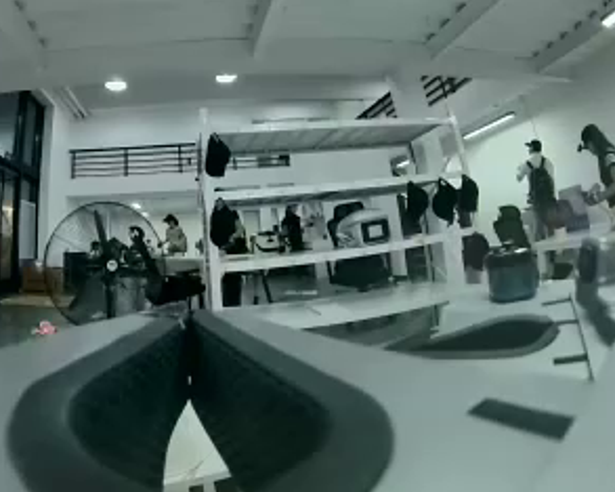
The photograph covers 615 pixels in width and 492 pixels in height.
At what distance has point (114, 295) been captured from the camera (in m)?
1.708

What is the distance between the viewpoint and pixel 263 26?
6.648 feet

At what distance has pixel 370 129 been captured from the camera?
2327 mm

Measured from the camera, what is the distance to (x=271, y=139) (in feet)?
7.213

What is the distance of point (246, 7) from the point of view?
1.963 m

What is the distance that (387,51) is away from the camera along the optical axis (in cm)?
295.1

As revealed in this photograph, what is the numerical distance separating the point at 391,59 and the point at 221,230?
254.5 cm

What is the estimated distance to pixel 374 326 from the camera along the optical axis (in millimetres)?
3087

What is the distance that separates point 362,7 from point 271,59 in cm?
91.2

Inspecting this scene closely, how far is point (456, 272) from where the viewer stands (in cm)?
295.9

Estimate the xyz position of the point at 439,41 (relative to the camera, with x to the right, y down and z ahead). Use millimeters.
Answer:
(1505, -1948, 2945)

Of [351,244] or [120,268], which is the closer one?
[120,268]

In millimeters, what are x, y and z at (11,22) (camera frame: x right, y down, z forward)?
(-1924, -1473, 1139)

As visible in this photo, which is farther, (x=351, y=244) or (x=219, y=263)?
(x=351, y=244)

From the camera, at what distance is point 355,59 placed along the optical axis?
2.847 m

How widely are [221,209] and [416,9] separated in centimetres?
250.7

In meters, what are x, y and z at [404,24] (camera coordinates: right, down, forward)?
(1.065, -1.977, 2.667)

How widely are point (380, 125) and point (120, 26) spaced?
2.150 metres

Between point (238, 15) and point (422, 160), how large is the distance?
2.048m

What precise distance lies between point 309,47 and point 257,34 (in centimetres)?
63.4
